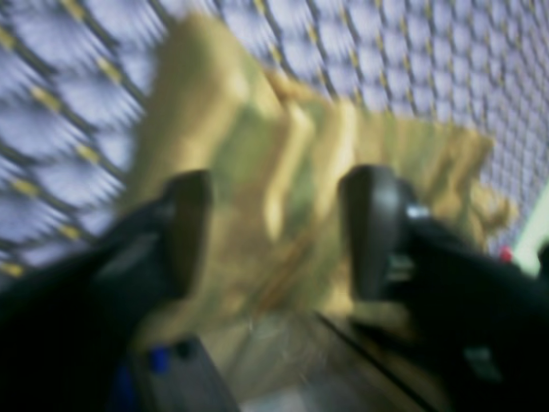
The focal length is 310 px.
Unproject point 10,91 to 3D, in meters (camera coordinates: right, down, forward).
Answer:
(-0.105, -0.045, 0.124)

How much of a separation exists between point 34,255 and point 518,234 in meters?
0.621

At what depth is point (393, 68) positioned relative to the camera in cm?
23.8

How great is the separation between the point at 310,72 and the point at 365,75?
5.1 cm

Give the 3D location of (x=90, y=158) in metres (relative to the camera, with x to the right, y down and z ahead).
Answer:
(-0.086, -0.022, 0.146)

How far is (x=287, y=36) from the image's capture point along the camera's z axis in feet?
0.597

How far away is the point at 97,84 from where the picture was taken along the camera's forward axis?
13.9 cm

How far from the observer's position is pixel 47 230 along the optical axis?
5.66 inches

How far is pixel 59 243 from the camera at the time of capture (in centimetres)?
14.7

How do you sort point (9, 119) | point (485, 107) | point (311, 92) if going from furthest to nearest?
point (485, 107), point (311, 92), point (9, 119)

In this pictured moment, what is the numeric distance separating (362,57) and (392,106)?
0.178ft

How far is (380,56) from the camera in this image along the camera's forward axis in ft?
0.743

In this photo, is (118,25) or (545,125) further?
(545,125)

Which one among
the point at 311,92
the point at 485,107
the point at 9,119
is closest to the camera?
the point at 9,119

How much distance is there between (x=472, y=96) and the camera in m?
0.311

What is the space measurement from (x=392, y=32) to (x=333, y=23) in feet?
0.191

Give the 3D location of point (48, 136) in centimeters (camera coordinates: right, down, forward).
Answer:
(-9.7, -3.0, 13.5)

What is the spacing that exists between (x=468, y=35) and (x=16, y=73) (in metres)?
0.333

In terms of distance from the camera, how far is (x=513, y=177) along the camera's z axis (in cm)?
42.1

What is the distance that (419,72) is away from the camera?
0.838ft

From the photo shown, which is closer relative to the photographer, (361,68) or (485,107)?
(361,68)

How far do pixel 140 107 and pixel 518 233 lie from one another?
1.919 feet

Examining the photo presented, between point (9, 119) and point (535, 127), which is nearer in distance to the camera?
point (9, 119)
